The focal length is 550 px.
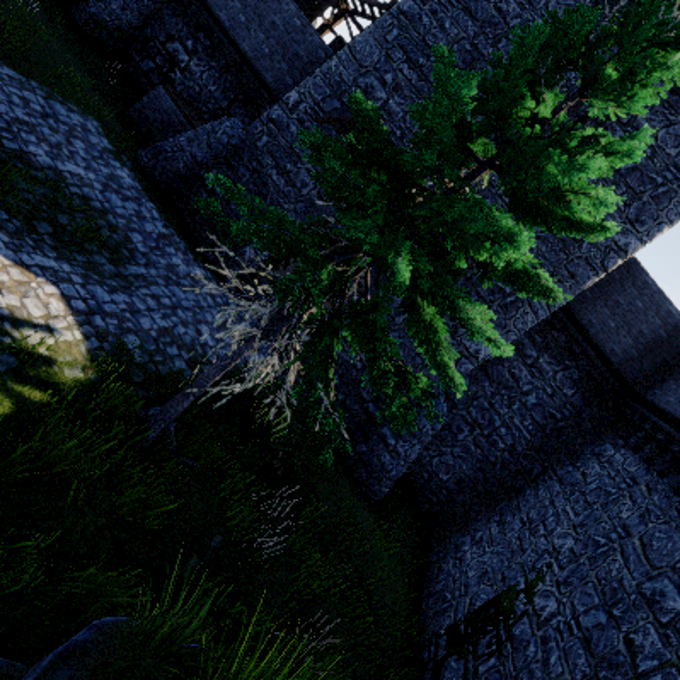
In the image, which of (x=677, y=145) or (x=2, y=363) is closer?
(x=2, y=363)

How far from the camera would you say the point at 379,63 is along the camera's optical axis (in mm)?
15069

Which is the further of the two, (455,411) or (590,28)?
(455,411)

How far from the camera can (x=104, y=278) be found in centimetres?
1094

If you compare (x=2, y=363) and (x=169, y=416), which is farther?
(x=169, y=416)

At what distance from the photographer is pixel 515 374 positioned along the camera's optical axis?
707 inches

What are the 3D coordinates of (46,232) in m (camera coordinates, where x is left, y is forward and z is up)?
(5.48, 10.41, 2.09)

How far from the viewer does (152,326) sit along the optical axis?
1109cm

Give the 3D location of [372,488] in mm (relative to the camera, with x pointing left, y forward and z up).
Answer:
(-945, 15760, -4004)

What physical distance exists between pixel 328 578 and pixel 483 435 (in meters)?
8.85

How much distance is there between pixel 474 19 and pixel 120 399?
13.5 metres

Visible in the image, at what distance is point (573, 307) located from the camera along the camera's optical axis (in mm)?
16849

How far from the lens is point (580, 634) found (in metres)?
10.2

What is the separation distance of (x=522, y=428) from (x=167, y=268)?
12.1 m

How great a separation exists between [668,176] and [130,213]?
13973 mm

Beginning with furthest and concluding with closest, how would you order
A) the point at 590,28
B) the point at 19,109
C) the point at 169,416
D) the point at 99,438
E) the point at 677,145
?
the point at 677,145 > the point at 19,109 > the point at 169,416 > the point at 99,438 > the point at 590,28

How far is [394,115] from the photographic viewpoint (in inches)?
596

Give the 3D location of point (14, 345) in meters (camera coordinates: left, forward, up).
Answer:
(4.46, 7.85, -0.01)

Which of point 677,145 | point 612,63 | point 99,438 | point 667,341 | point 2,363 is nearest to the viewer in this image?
point 612,63

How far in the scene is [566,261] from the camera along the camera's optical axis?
14.5 metres

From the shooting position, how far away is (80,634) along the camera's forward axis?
4.72m

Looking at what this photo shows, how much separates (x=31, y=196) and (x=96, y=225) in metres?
1.57

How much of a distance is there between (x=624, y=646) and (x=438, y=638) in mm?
5185
